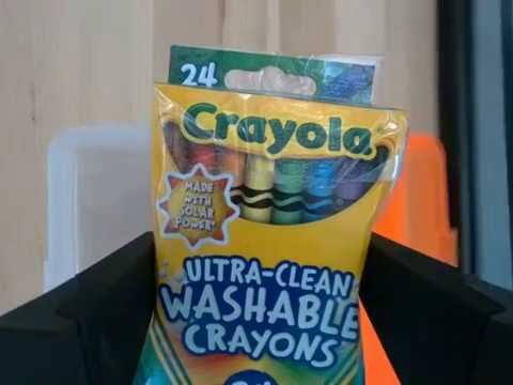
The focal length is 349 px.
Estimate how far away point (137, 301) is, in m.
0.09
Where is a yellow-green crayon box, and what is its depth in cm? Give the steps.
Position in the image: (266, 246)
Edge pixels: (155, 232), (366, 253)
Size in the image = √((366 - 155)² + (253 - 232)²) = 212 px
Physical size ≈ 5.5 cm
Distance = focal length · physical size / size in the image = 349 · 5.5 / 212 = 9.1 cm
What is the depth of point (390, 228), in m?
0.28
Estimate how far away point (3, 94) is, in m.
0.21
